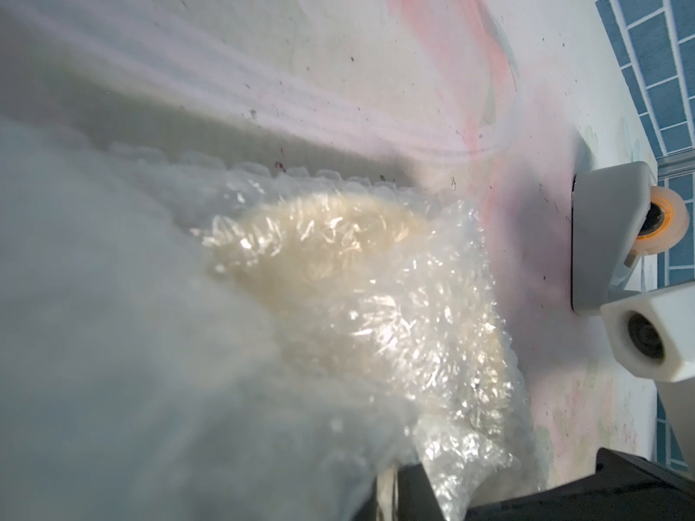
How far up or down in the gripper frame must the TCP shift to be aligned with the wrap at [429, 361]?
Up: 1.1 cm.

what's the forward distance to the dispenser at [605, 252] from the fingertips along the gripper's pointing direction
~14.7 cm.

Where does the dispenser at [605, 252] sit laterally compared with the fingertips?
Right: 16.9 cm.

